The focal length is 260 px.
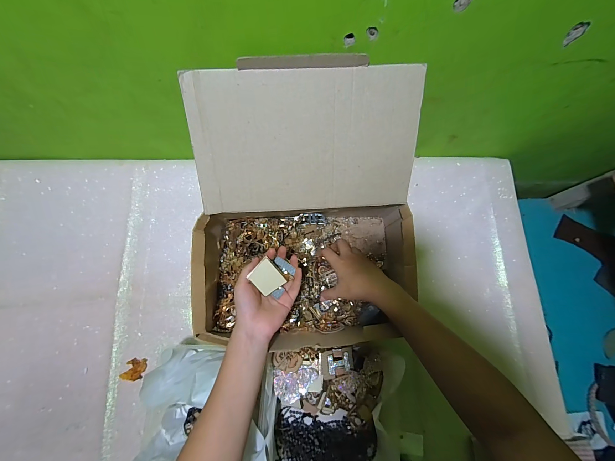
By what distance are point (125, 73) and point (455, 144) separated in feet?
1.82

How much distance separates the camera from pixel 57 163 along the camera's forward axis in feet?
1.71

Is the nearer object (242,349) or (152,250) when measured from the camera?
(242,349)

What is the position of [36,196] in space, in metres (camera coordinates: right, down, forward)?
(-0.522, -0.065, 0.505)

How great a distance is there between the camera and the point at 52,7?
0.26m

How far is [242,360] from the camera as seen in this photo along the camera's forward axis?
331 mm

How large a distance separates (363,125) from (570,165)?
61.8 centimetres

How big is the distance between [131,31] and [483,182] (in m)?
0.61

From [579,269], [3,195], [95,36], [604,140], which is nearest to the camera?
[95,36]

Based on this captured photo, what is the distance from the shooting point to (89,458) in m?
0.41

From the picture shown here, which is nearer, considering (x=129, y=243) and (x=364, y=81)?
(x=364, y=81)

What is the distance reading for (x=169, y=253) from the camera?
0.49 metres

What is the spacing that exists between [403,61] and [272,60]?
6.45 inches

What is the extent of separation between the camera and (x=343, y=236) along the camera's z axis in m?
0.51

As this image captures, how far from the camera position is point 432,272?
1.732 ft

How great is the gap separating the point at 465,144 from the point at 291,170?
1.179 ft

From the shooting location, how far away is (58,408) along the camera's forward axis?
0.43m

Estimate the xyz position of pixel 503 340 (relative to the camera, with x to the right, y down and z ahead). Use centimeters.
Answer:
(35.0, 19.5, 46.8)

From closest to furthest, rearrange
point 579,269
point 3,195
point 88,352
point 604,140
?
point 88,352, point 3,195, point 604,140, point 579,269

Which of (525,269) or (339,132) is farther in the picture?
(525,269)

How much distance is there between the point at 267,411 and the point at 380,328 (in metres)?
0.21

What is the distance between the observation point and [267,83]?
13.25 inches

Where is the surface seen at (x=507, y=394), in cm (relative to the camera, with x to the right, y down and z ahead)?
(20.9, 17.2, 27.4)
